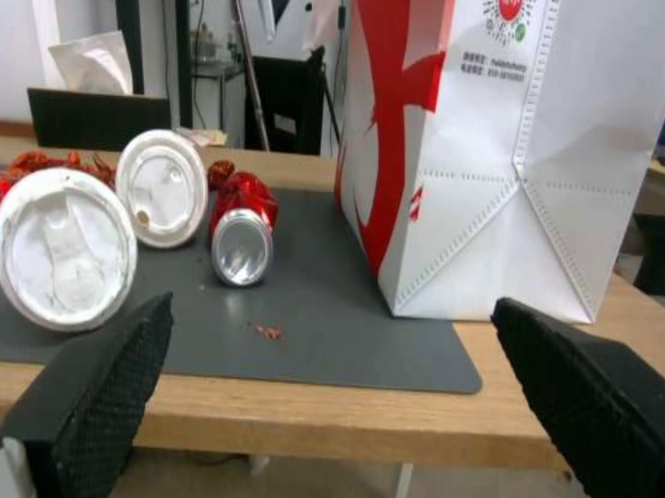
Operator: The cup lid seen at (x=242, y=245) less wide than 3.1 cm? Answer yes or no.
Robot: No
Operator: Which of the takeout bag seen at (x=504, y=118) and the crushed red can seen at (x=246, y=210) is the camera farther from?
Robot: The crushed red can is the more distant one.
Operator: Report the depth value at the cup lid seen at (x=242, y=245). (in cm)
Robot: 35 cm or so.
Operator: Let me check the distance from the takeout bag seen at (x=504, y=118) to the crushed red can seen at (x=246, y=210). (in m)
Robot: It's about 0.21 m.
